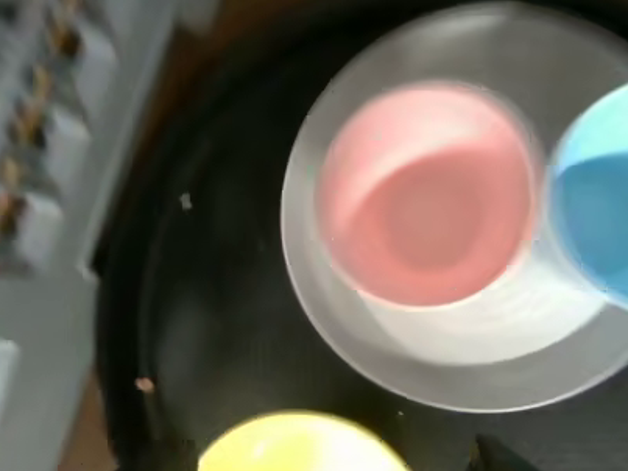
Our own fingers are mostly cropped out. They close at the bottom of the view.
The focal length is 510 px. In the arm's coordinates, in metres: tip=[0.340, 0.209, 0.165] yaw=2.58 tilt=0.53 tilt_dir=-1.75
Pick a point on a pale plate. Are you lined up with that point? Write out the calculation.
Pale plate: at (457, 373)
Where the gripper would land: (398, 360)
Gap right in the image ≈ 0.028 m
Gap up in the image ≈ -0.006 m
Image right, in the arm's axes = (cos(yaw), sin(yaw)) = (cos(2.58), sin(2.58)) = (-0.846, 0.533)
Image up, in the arm's axes = (-sin(yaw), cos(yaw)) = (-0.533, -0.846)
Move = gap right × image right + gap up × image up = 0.028 × (-0.846, 0.533) + (-0.006) × (-0.533, -0.846) = (-0.020, 0.020) m
Target = tip + move = (0.340, 0.209) + (-0.020, 0.020) = (0.320, 0.229) m
Distance to move = √((-0.020)² + 0.020²) = 0.028 m
Lined up (within 0.02 m)? 0.028 ≥ 0.02, so no
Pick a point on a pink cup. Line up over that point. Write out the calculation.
Pink cup: at (424, 197)
Where the gripper would land: (398, 360)
Gap right in the image ≈ 0.014 m
Gap up in the image ≈ 0.080 m
Image right, in the arm's axes = (cos(yaw), sin(yaw)) = (cos(2.58), sin(2.58)) = (-0.846, 0.533)
Image up, in the arm's axes = (-sin(yaw), cos(yaw)) = (-0.533, -0.846)
Move = gap right × image right + gap up × image up = 0.014 × (-0.846, 0.533) + 0.080 × (-0.533, -0.846) = (-0.054, -0.060) m
Target = tip + move = (0.340, 0.209) + (-0.054, -0.060) = (0.286, 0.149) m
Distance to move = √((-0.054)² + (-0.060)²) = 0.081 m
Lined up already (within 0.02 m)? 0.081 ≥ 0.02, so no
